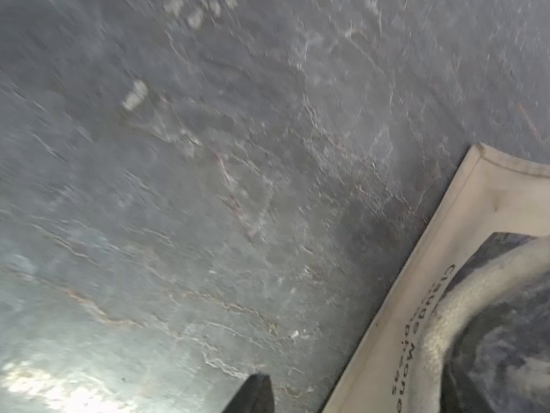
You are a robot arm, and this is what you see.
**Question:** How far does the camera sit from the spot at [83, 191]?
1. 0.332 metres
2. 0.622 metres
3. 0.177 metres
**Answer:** 3

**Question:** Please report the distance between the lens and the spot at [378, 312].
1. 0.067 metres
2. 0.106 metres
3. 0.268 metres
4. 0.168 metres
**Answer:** 3

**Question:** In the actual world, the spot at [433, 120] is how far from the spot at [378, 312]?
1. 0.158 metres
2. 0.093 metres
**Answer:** 1

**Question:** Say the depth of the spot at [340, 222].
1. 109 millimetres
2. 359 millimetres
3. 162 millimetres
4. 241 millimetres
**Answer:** 4

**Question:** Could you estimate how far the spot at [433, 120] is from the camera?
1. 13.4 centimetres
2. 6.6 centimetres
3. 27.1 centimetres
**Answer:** 3

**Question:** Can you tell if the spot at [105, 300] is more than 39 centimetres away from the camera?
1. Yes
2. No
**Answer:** 2

